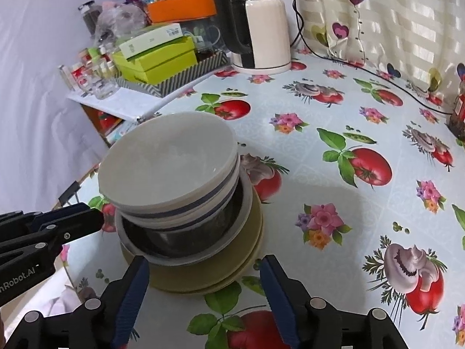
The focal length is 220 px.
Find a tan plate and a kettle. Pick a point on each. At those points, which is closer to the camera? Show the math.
Tan plate: pixel (206, 276), depth ≈ 17.9 cm
Kettle: pixel (252, 21), depth ≈ 32.8 cm
Compare the depths: 17.9 < 32.8
Closer to the camera: tan plate
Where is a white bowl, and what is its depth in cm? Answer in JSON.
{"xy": [178, 157], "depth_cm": 15.9}
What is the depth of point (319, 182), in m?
0.237
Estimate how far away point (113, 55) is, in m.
0.560
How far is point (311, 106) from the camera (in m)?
0.323
